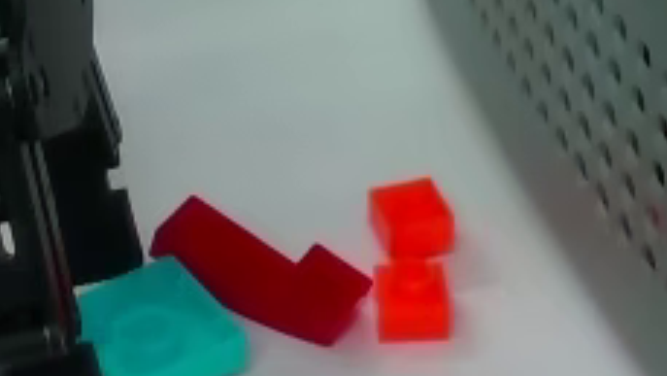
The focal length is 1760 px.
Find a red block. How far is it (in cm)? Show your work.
Pixel: (415, 225)
Opposite edges: (371, 218), (452, 218)
Apparent span = 452 - 371 = 81 px
Actual span ≈ 1.9 cm
Distance from the camera = focal length · actual span / apparent span = 1760 · 1.9 / 81 = 41.3 cm
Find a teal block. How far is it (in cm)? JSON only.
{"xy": [155, 327], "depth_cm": 37.3}
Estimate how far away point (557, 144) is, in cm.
38.2
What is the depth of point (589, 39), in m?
0.36
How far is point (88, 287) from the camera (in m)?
0.39
